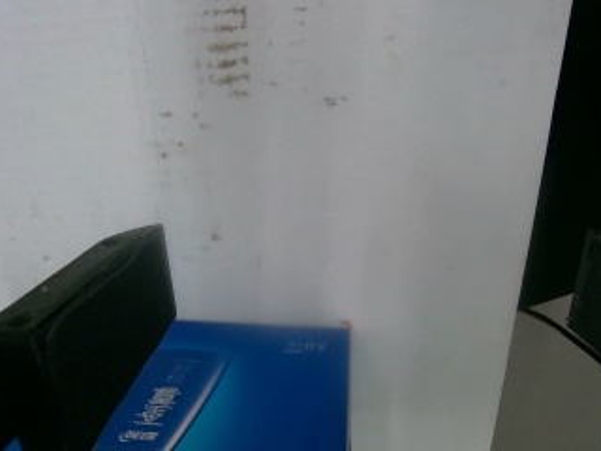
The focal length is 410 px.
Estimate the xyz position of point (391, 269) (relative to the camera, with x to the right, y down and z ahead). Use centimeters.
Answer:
(7.7, 3.7, 33.8)

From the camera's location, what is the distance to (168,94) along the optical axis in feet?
1.028

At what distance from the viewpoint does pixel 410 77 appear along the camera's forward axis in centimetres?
28.9

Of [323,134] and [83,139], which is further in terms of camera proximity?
[83,139]

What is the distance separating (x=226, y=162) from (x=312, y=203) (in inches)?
2.95

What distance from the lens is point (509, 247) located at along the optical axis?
0.319m

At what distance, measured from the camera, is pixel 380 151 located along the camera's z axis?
1.009 ft

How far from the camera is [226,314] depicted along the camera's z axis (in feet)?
1.215

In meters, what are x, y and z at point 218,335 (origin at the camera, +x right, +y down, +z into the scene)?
(-0.069, 0.094, 0.353)

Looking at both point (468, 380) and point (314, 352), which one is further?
point (468, 380)

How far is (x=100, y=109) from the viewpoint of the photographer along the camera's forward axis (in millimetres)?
323

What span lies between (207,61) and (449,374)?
0.335 m

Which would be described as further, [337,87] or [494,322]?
[494,322]

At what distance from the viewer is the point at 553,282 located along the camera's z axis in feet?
1.398

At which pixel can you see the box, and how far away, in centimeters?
[241, 395], 28.3 centimeters

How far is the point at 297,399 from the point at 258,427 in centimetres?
3.4

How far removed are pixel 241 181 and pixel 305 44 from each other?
0.113 metres

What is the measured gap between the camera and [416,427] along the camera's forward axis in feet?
1.275
